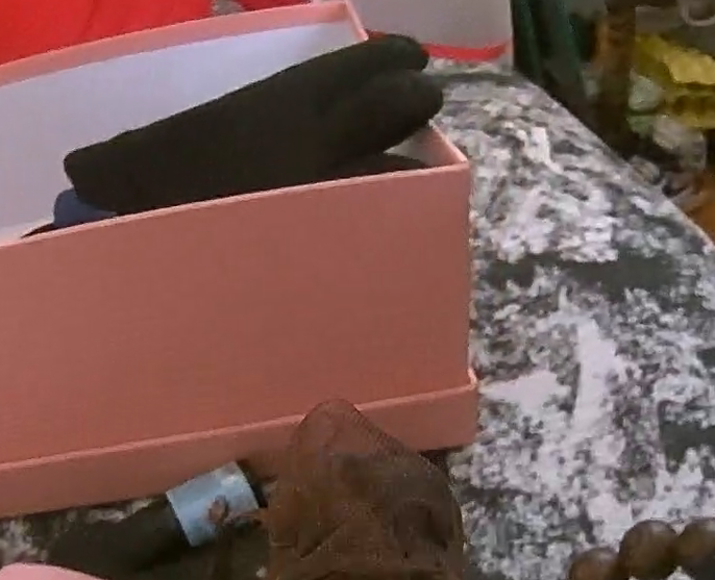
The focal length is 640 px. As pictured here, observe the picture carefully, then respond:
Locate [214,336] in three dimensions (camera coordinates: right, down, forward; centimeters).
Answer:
(-5.6, 1.7, 24.7)

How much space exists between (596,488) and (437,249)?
129 millimetres

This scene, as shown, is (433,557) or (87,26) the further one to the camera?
(87,26)

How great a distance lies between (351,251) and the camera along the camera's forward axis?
23.7cm

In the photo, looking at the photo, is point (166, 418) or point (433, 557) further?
point (166, 418)

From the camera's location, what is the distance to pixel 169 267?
0.23 meters

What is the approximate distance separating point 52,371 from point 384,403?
0.14m

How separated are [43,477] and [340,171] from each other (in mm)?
196

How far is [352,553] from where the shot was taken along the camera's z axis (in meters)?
0.07

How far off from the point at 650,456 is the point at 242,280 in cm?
20.1

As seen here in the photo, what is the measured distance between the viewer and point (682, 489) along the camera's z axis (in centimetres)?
25.7

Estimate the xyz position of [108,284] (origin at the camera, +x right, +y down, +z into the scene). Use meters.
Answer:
(-0.092, -0.004, 0.228)

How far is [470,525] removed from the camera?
25.3 centimetres

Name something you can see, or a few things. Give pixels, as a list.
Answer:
- open pink box [93,313]
- small dark bottle [176,522]

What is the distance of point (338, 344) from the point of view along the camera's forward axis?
25.7 cm

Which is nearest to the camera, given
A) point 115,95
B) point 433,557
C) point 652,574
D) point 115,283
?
point 433,557

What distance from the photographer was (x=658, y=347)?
0.34 metres

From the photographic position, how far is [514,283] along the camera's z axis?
1.340ft
